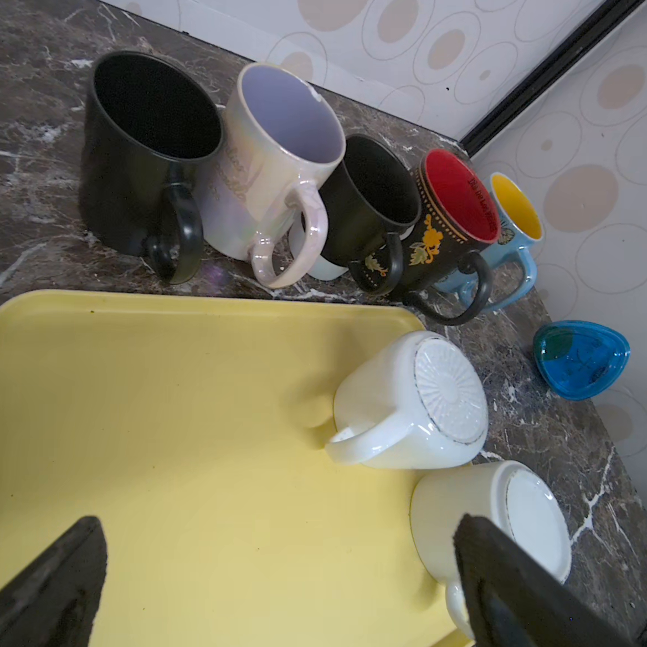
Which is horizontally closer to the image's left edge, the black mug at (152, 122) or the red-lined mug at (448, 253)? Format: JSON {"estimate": "the black mug"}
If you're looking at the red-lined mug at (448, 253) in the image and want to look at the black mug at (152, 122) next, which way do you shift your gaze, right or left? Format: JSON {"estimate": "left"}
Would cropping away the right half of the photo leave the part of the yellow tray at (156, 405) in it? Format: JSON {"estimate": "yes"}
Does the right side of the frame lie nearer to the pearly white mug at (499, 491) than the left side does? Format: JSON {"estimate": "yes"}
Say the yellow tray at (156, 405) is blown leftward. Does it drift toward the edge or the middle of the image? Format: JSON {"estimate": "the edge"}
